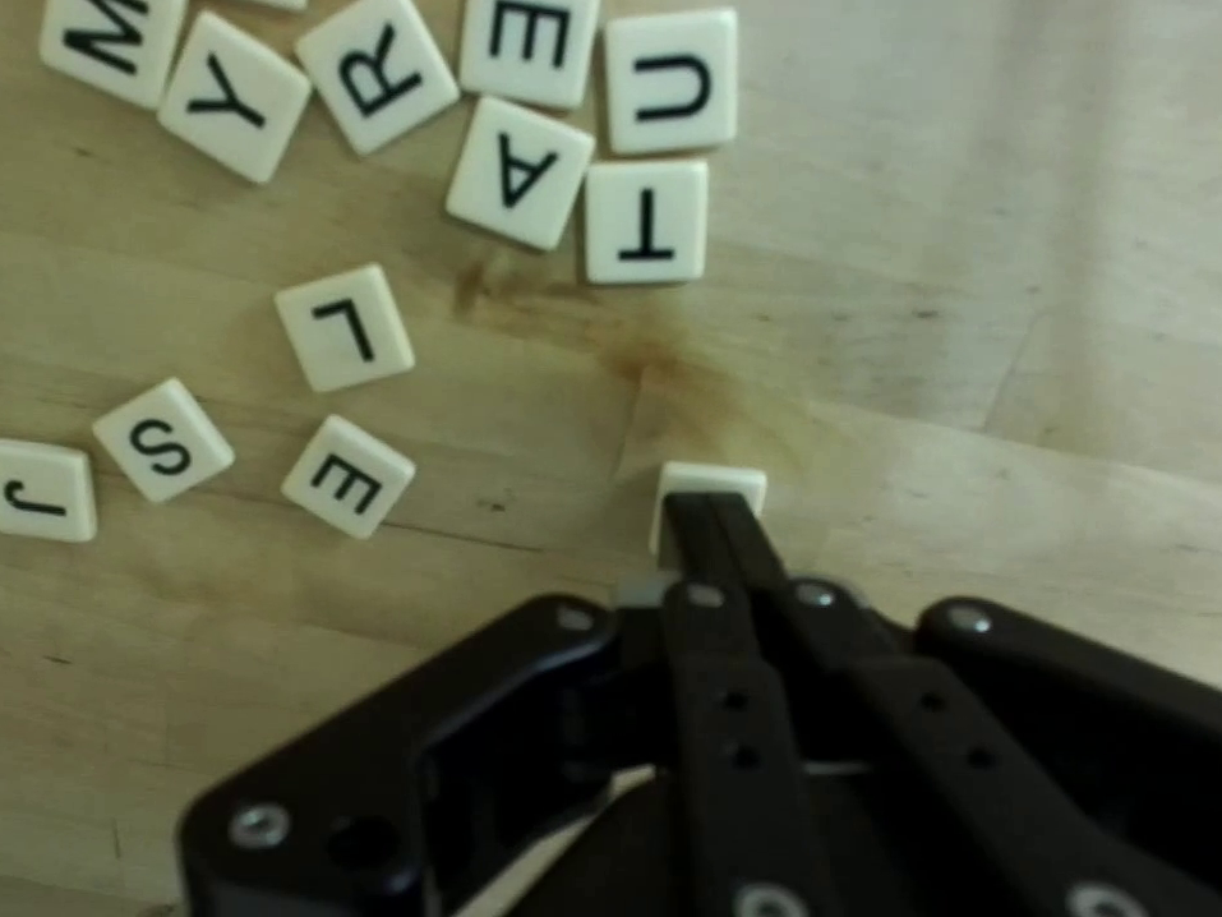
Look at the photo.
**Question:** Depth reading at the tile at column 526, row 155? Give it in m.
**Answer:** 0.144 metres

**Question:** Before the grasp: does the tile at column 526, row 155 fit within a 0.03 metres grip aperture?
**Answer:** yes

